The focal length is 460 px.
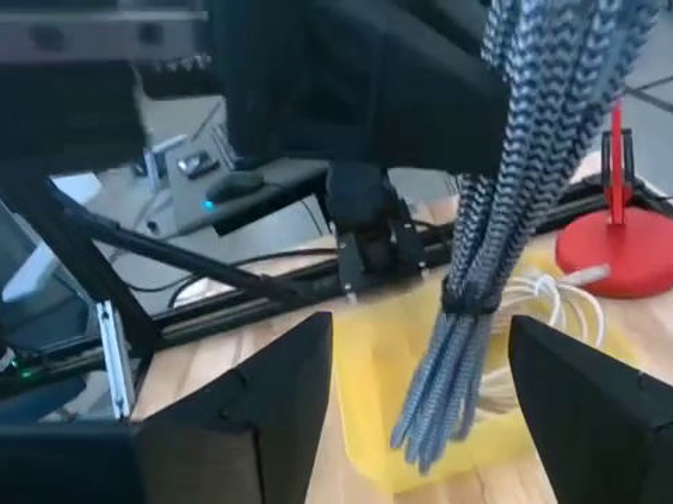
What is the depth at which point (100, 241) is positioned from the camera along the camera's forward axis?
1.888ft

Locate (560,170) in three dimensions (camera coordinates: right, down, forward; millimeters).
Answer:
(40, -15, 79)

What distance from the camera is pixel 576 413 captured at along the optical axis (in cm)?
7.3

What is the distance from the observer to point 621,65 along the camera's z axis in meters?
0.067

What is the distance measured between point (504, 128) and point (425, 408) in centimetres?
9.1

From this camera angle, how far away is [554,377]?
0.080m

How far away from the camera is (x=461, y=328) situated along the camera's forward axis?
114mm

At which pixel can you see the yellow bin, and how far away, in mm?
[349,406], 497 mm

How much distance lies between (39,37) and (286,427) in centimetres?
9.8

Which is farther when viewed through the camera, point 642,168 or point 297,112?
point 642,168

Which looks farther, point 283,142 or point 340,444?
point 340,444

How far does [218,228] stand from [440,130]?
87.3 centimetres

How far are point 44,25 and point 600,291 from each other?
542 mm

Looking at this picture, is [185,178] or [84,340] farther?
[185,178]

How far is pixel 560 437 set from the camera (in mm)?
79

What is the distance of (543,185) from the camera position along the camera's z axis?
81mm

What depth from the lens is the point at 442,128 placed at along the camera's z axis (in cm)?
8.8

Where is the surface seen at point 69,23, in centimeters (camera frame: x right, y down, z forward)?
(-5.8, -5.0, 10.4)
